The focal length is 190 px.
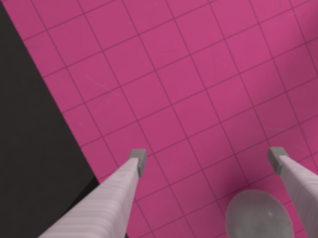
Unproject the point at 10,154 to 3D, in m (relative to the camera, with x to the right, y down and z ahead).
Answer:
(-0.599, 0.137, 0.935)

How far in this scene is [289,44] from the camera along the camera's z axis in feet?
0.635

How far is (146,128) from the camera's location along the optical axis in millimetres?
228

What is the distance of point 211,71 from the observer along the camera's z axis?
8.21 inches

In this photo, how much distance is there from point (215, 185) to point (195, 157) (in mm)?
43

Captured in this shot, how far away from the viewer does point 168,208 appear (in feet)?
0.808

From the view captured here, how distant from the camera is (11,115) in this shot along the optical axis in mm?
900

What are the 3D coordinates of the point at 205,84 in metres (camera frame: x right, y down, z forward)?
(0.054, -0.039, 0.212)

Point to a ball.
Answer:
(258,223)

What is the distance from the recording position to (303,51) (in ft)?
0.635

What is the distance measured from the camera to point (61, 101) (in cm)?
23.0

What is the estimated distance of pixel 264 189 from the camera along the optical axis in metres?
0.232
